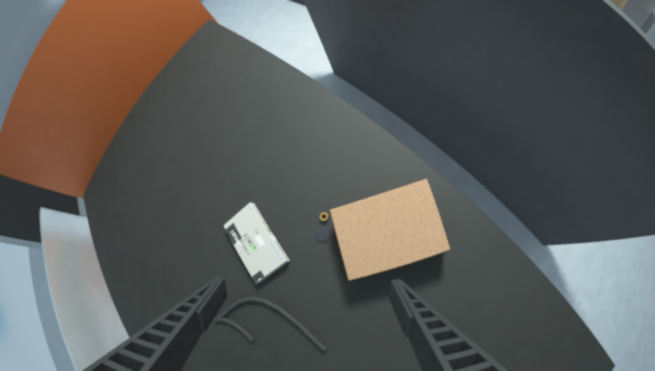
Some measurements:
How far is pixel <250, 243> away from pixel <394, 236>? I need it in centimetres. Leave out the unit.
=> 18.3
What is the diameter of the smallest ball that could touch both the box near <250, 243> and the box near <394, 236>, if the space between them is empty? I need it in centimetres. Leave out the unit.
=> 7.4
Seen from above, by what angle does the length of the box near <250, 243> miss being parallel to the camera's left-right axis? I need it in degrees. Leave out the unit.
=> 54
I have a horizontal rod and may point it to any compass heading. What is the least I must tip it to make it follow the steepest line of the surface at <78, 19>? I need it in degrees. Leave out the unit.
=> 90
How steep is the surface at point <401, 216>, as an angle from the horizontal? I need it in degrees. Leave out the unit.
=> 0
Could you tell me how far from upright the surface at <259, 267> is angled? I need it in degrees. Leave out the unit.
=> 90
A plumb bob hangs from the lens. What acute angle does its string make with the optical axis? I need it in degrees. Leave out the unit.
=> 20
